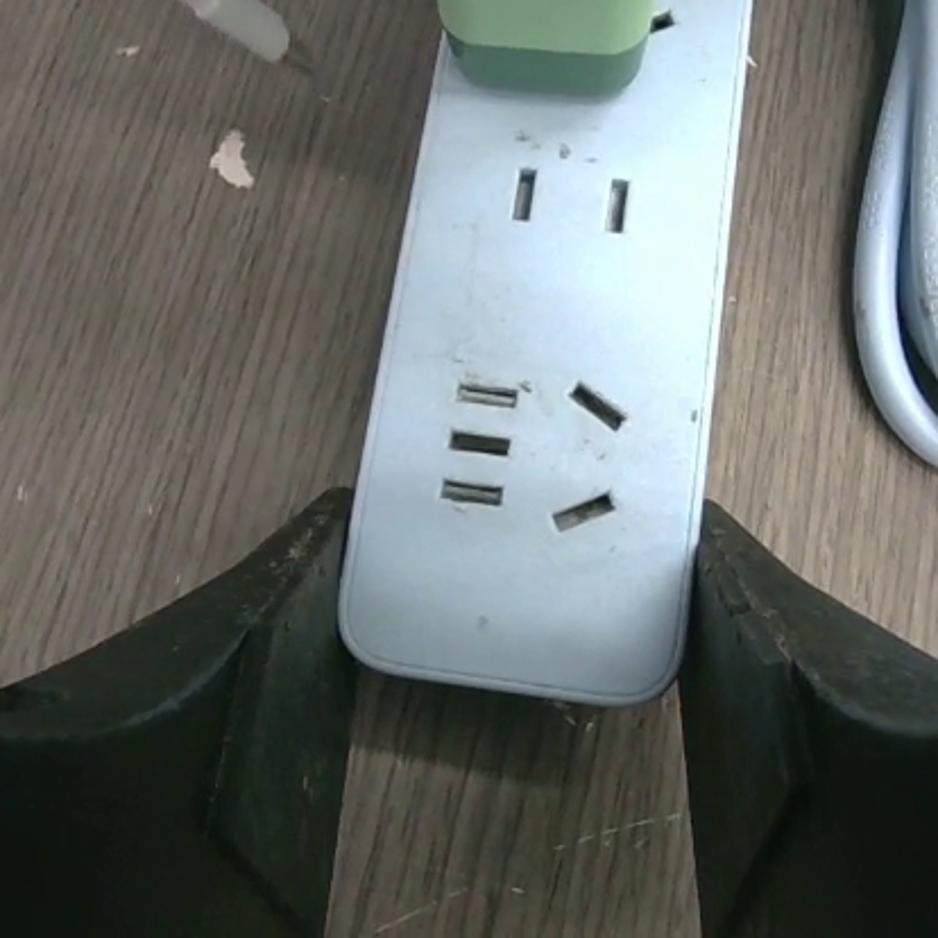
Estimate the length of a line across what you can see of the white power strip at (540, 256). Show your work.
Real size ≈ 4.3 cm
Endpoints: (406, 237), (722, 284)
Size in the image = √((722 − 406)² + (284 − 237)²) = 319 px
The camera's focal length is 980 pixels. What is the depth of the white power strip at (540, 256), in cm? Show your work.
Depth = focal length × real size ÷ size in the image = 980 × 4.3 ÷ 319 = 13.2 cm
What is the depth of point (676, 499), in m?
0.123
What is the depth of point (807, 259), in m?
0.175
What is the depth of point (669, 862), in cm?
14.6
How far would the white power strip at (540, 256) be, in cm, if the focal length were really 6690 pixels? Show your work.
Depth = focal length × real size ÷ size in the image = 6690 × 4.3 ÷ 319 = 90.2 cm
